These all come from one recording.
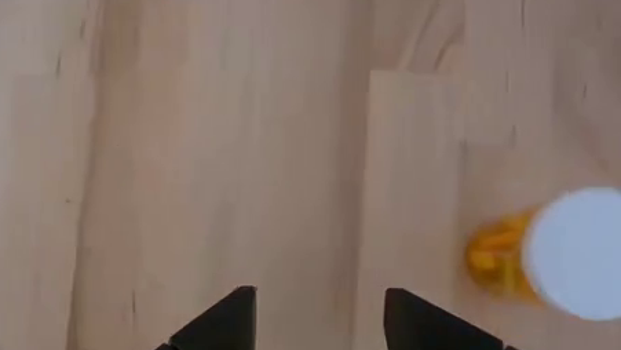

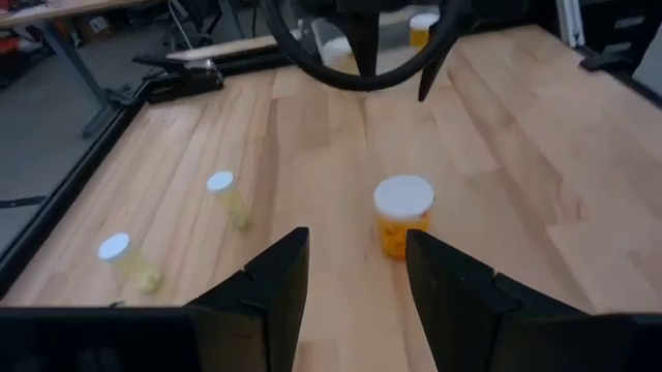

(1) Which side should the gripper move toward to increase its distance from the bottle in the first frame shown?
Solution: Left.
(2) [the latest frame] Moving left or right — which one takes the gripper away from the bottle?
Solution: Right.
